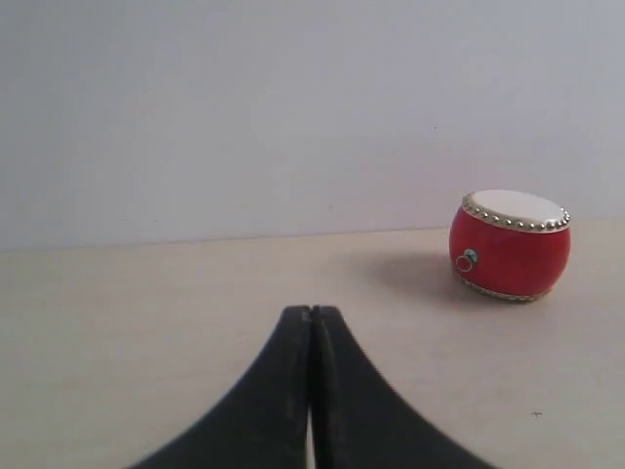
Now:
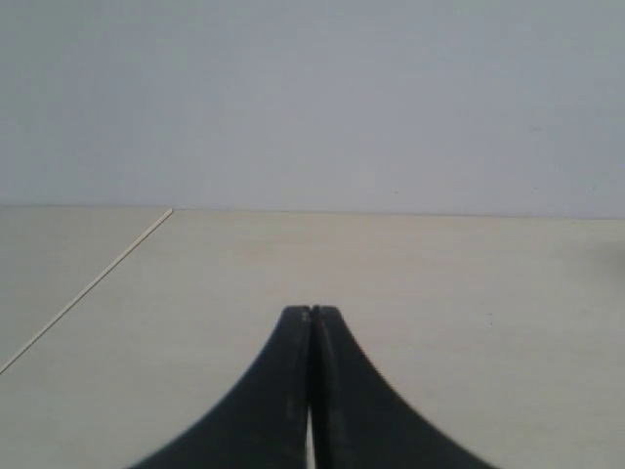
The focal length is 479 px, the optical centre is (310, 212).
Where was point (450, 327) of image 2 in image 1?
[200, 355]
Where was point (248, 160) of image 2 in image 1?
out of view
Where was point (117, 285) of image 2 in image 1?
out of view
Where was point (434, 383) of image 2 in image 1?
[179, 416]
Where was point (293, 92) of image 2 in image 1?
[21, 119]
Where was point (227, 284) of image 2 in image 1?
out of view
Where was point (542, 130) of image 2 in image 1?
[282, 160]
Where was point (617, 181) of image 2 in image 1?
[345, 202]
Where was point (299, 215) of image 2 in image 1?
[41, 256]
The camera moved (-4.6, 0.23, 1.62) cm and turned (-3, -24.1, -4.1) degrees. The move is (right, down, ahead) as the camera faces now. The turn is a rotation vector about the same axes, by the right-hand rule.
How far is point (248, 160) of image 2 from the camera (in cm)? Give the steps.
Match in image 1: out of view, so can't triangulate
Estimated depth ≈ 68.9 cm
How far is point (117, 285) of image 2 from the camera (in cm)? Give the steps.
Match in image 1: out of view, so can't triangulate
Estimated depth ≈ 55.3 cm
